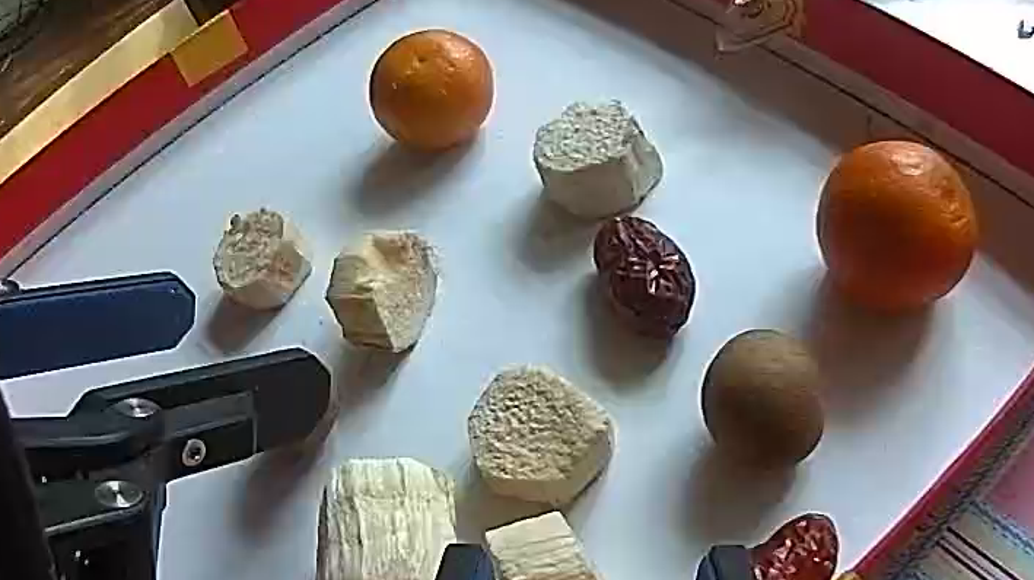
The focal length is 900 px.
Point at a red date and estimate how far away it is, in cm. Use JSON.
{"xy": [649, 283], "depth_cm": 18.5}
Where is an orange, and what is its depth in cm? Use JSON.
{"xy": [893, 212], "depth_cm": 16.7}
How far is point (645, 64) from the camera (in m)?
0.250
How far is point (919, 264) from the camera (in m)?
0.167
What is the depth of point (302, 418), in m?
0.171
